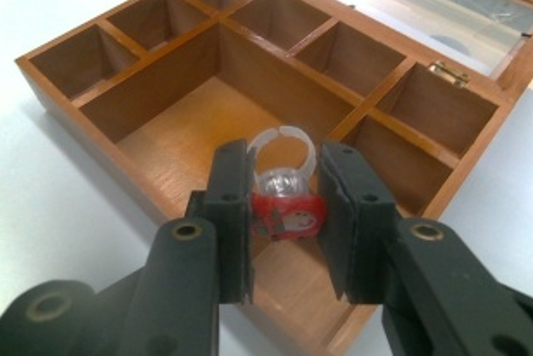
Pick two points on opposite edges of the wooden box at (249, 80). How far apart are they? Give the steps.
Real size ≈ 33.3 cm
Edge pixels: (30, 83), (532, 77)
Apparent size = √((532 - 30)² + (83 - 77)²) = 502 px
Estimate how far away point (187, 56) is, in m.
0.268
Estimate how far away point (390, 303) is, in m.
0.071
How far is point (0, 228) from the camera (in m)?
0.233
